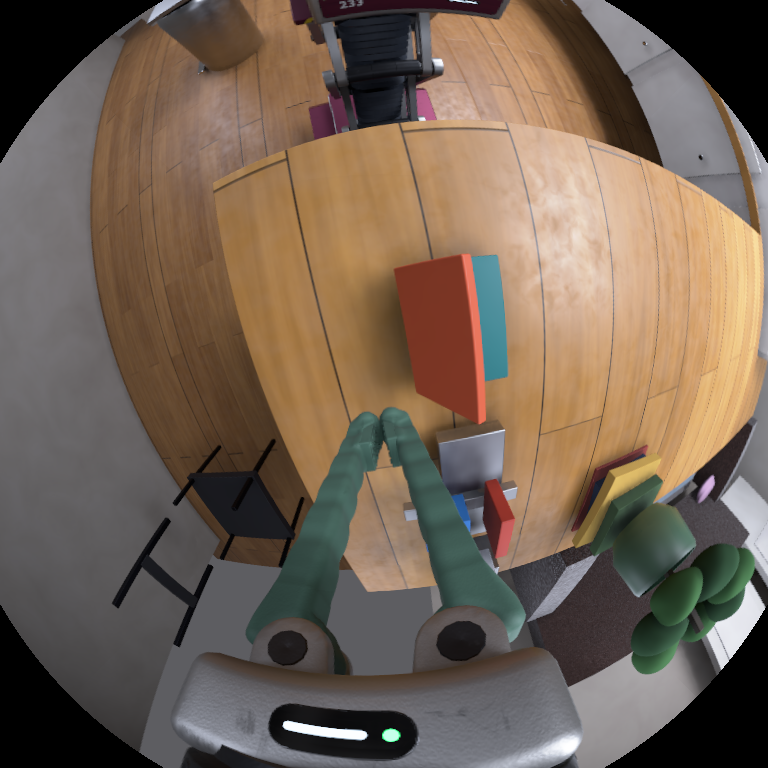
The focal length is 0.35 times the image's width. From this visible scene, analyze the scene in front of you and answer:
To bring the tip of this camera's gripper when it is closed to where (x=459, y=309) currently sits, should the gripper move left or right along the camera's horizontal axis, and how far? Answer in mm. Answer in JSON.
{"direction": "right", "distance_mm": 59}

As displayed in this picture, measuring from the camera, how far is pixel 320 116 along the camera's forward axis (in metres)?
0.700

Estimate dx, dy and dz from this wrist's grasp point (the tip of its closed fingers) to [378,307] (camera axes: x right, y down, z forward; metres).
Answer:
(-0.005, -0.117, 0.129)

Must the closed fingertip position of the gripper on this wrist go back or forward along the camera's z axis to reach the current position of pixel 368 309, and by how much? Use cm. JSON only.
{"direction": "forward", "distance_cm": 13.0}

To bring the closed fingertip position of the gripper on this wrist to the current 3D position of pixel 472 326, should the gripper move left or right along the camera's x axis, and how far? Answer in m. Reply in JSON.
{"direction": "right", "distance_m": 0.067}

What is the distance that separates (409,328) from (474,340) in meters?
0.089

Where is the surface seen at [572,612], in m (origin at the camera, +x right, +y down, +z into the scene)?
(0.907, 1.100, 0.707)

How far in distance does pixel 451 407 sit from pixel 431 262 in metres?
0.133

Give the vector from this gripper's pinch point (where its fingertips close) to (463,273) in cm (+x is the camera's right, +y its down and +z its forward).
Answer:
(5.8, -10.7, 0.1)

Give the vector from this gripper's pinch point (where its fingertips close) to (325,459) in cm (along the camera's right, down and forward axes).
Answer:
(-8.7, 8.5, 21.4)

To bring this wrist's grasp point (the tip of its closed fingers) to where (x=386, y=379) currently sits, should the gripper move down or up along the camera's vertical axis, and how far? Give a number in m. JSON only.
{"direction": "up", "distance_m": 0.035}

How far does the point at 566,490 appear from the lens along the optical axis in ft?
1.388

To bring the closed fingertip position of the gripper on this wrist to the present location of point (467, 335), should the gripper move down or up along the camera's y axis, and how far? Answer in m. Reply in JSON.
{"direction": "up", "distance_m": 0.066}

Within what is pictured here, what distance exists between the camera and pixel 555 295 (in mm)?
286

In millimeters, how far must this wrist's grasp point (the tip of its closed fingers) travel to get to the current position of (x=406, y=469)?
66

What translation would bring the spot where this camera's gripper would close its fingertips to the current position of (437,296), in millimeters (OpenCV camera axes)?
(46, -101, 37)

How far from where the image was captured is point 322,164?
231 millimetres

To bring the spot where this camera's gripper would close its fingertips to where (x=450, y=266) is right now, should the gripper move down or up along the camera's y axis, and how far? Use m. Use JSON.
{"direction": "up", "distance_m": 0.116}

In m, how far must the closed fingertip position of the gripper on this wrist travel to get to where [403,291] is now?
0.144

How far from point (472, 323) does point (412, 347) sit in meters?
0.095
